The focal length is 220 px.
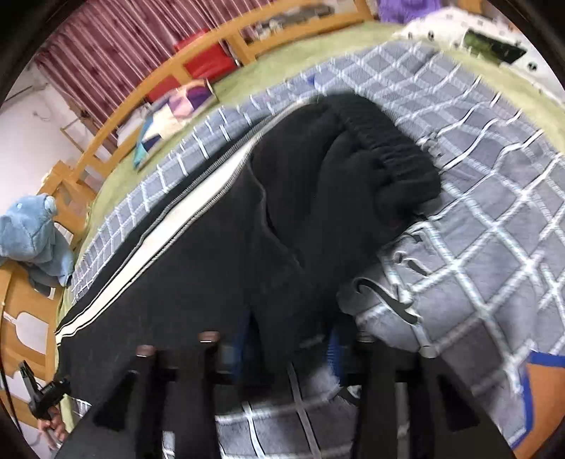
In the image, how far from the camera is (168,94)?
1.303 metres

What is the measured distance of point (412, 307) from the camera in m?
0.108

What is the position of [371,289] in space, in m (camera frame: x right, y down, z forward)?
(0.052, 0.031, 0.127)

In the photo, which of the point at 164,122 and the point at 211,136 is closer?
the point at 211,136

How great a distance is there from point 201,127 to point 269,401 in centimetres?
50.3

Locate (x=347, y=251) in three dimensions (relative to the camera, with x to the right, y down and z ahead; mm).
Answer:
(33, 6, 116)

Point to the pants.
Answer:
(219, 268)

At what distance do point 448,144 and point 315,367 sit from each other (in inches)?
8.56

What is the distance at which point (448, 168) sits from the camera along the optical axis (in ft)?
0.460

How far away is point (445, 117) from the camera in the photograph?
164 mm

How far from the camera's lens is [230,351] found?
74 millimetres

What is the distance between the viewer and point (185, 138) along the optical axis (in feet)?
1.434

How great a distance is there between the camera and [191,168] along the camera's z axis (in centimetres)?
30.3

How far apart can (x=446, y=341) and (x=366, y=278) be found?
6.7cm

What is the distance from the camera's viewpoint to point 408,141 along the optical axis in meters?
0.122

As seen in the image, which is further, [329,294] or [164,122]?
[164,122]

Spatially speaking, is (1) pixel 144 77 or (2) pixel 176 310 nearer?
(2) pixel 176 310

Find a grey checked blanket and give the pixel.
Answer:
(494,197)

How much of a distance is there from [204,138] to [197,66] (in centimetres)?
174.1

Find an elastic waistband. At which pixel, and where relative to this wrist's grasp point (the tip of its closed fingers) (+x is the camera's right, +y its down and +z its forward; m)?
[384,155], offset (0.061, -0.090, -0.007)
